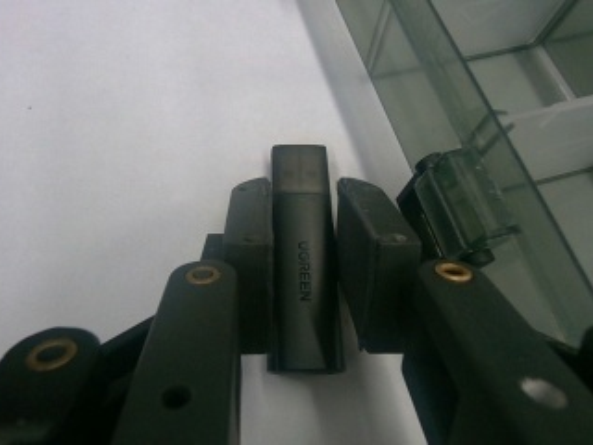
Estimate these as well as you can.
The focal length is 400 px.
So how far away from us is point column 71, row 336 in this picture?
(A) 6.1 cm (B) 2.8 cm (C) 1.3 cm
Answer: A
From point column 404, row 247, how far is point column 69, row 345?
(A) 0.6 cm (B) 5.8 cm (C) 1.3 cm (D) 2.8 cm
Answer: B
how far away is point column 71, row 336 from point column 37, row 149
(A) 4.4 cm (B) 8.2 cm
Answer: B
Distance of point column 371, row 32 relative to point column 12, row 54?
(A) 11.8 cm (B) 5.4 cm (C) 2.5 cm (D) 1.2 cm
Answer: A
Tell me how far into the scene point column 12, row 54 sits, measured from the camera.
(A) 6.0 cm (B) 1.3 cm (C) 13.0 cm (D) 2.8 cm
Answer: C
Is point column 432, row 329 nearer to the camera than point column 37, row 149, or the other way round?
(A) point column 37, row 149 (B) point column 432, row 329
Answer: B
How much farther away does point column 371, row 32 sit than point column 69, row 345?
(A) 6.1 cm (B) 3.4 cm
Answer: A
